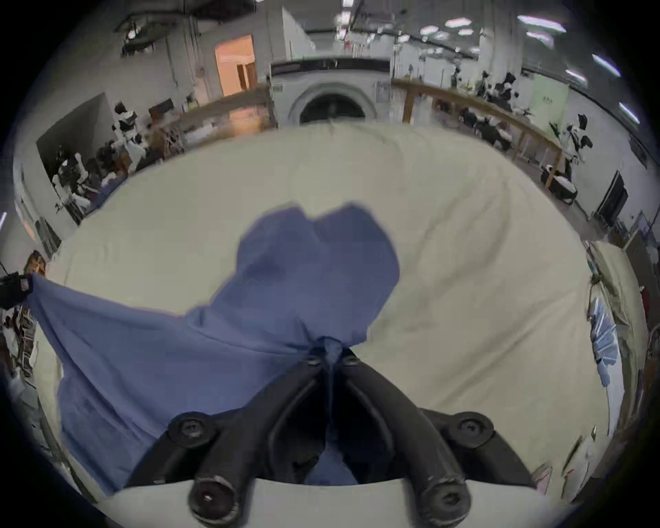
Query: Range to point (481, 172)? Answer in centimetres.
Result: About 34.2 cm.
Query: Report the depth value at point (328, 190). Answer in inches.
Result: About 11.3 in.
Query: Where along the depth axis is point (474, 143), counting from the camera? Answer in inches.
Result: About 20.5 in.
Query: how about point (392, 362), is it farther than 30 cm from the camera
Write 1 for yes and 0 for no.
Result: 0
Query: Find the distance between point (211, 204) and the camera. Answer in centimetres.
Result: About 30.2 cm.
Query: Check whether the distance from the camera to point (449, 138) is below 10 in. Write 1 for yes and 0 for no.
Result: 0
